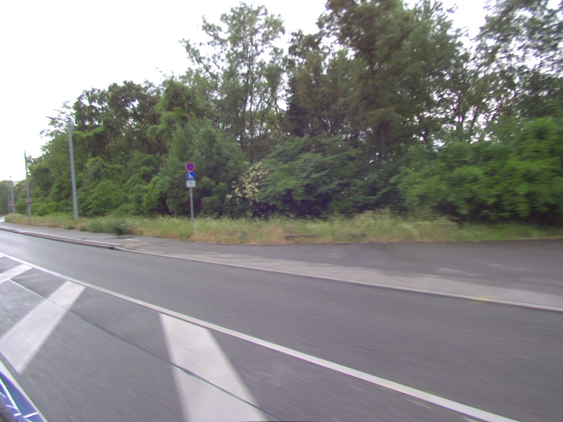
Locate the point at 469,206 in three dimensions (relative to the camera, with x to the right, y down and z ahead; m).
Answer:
(7.65, -0.16, 14.28)

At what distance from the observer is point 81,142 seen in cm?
4288

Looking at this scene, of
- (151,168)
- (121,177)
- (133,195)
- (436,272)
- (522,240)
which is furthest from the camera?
(121,177)

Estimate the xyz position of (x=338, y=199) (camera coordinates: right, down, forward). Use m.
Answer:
(3.11, -0.58, 19.24)

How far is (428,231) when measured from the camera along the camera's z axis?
1369cm

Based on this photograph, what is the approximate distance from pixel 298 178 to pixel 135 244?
9262 mm

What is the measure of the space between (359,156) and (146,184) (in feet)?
62.1

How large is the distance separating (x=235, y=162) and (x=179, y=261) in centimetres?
1363

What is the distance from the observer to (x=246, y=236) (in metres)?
14.8

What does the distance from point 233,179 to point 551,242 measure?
16750mm

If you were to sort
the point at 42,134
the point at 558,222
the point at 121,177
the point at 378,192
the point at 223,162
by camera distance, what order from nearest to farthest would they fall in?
the point at 558,222 < the point at 378,192 < the point at 223,162 < the point at 121,177 < the point at 42,134

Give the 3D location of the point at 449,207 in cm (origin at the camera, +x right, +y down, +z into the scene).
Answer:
(736, -15, 1536)

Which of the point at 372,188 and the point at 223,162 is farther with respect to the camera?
the point at 223,162

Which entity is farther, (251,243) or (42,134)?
(42,134)

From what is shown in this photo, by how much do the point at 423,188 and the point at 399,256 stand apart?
6009mm

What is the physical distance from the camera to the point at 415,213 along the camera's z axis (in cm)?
1630

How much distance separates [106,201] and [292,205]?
69.4 feet

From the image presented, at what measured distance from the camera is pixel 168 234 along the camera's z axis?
1763 cm

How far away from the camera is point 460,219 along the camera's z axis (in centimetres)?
1531

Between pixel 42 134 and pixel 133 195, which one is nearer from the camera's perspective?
pixel 133 195

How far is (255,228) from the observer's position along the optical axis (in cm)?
1607

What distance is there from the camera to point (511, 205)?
13670mm

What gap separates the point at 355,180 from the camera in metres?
19.3
